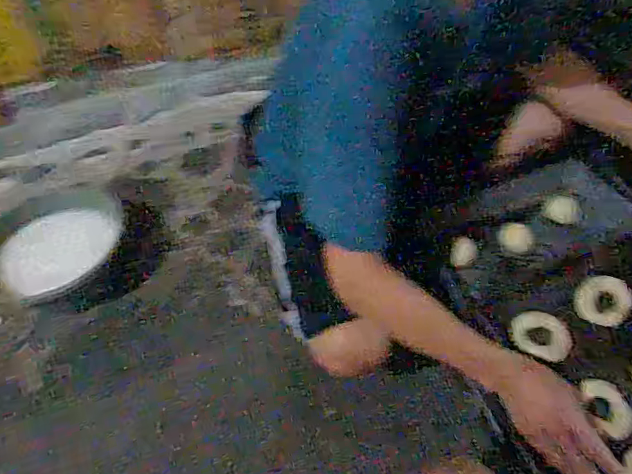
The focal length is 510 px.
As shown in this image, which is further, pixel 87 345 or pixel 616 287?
pixel 87 345

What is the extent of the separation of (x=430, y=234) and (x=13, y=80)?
1127mm

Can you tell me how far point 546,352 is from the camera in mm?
694

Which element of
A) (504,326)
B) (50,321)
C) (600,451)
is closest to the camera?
(600,451)

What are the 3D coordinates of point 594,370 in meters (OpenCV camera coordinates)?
(0.385, 0.184, 0.664)

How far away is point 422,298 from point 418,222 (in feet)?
0.887

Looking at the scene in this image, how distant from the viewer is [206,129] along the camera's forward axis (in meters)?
1.521

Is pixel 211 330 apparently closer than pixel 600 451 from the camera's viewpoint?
No

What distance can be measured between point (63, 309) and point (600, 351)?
2.837 ft

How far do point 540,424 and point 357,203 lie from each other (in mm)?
380

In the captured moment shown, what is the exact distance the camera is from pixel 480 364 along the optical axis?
24.33 inches

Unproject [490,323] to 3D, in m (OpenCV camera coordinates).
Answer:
(0.274, 0.135, 0.767)

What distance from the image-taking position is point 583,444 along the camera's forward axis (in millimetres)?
544

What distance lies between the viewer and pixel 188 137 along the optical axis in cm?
149.6

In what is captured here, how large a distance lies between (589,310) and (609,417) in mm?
152

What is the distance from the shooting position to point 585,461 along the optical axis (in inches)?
21.38

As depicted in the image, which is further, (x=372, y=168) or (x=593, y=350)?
(x=372, y=168)

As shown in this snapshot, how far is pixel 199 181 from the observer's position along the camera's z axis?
1.215 m

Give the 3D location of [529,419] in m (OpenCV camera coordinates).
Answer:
(0.256, 0.218, 0.578)

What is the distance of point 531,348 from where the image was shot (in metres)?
0.702

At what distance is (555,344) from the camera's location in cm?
69.8

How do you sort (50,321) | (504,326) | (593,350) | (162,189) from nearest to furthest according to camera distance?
(593,350) < (504,326) < (50,321) < (162,189)

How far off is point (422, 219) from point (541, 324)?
0.281 meters
